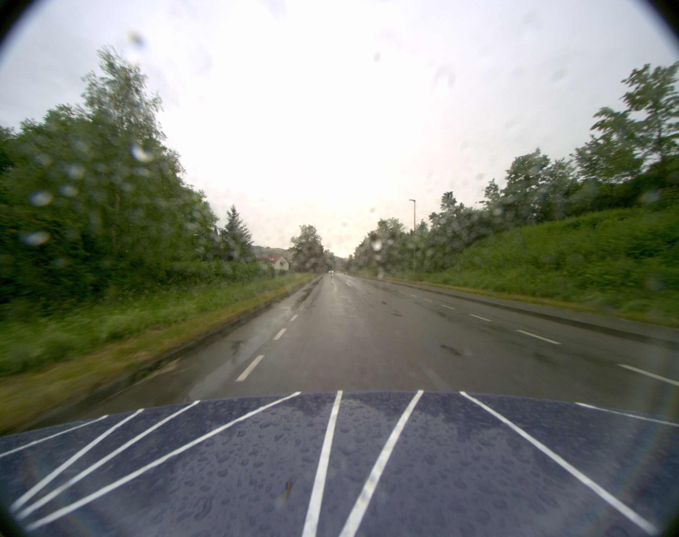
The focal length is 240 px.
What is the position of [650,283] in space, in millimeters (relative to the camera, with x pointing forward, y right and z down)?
(6846, 8897, 345)

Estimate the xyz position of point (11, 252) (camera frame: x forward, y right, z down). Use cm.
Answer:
(576, -797, -44)

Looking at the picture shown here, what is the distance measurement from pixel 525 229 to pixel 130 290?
25657 mm

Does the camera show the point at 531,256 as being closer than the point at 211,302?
No

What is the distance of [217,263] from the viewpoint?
15.5m

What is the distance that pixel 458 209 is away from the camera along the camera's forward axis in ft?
80.0

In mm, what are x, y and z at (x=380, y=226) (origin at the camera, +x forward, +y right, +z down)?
(44646, 7388, -8320)

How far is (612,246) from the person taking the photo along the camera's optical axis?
8796 mm

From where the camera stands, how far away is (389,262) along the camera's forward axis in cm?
3905

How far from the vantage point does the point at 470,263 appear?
63.2ft

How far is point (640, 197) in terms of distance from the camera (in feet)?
50.6

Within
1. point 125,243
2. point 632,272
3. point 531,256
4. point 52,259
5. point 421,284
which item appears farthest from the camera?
point 421,284

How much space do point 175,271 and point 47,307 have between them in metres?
5.29

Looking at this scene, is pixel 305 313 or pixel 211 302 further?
pixel 305 313

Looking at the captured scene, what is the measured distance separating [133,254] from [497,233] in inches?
1098

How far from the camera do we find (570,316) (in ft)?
22.8

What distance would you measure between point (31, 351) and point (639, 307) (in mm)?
12210

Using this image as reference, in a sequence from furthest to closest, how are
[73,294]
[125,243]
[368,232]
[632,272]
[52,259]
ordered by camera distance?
[368,232], [125,243], [632,272], [73,294], [52,259]

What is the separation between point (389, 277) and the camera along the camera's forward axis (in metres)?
32.9

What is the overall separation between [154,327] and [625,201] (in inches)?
1077

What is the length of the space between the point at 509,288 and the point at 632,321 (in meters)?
4.95

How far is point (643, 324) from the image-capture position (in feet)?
18.3
